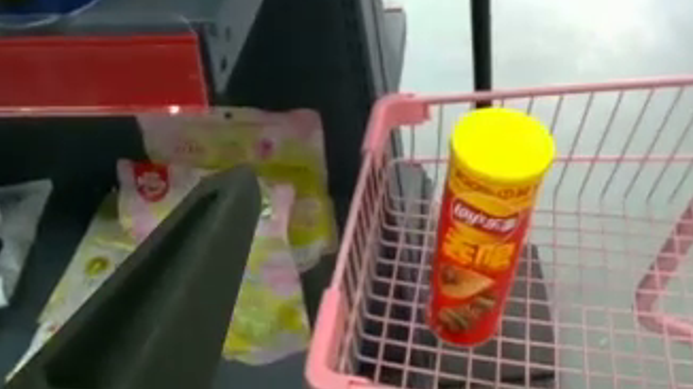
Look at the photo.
[INFO] depth of the spot at (277,183): 0.617 meters
[INFO] camera range to the spot at (479,130): 0.460 meters
[INFO] the spot at (432,3) z distance from camera: 2.121 meters
